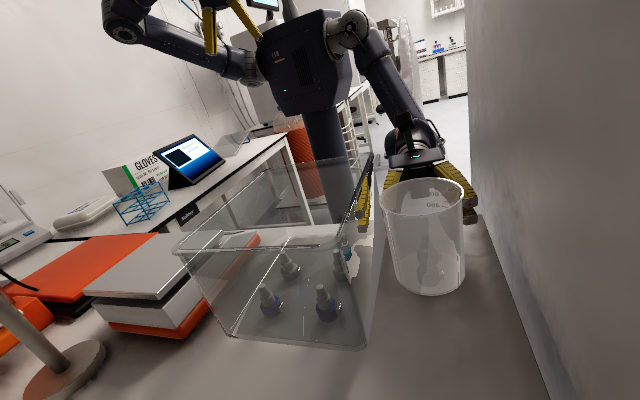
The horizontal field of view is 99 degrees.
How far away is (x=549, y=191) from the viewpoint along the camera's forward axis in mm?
240

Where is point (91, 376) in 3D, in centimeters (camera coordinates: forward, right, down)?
(37.6, -31.1, 24.1)

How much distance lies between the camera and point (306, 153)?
1825mm

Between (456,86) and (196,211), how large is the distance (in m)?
5.756

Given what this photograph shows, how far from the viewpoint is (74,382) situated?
35.9 cm

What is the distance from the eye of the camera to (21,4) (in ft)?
3.904

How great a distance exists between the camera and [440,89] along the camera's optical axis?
599.7 centimetres

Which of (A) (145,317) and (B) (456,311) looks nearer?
(B) (456,311)

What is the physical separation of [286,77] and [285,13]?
0.208 metres

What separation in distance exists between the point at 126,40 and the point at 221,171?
55.8cm

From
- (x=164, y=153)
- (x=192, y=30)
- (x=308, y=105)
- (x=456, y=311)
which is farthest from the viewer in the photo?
(x=192, y=30)

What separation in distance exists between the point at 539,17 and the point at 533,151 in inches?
4.47

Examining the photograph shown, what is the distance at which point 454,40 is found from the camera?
5.516 metres

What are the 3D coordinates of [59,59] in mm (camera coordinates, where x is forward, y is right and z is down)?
(1297, -1225, -661)

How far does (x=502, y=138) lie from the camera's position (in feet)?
1.221

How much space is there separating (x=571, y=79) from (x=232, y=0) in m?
0.776

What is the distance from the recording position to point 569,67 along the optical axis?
0.187m

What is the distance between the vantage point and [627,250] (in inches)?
5.83

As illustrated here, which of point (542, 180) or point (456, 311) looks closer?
point (542, 180)

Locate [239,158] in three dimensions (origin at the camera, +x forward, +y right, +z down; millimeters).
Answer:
(1387, -405, -209)

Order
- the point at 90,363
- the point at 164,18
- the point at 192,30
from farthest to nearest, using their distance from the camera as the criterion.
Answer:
1. the point at 192,30
2. the point at 164,18
3. the point at 90,363

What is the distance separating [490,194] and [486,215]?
3.04 inches
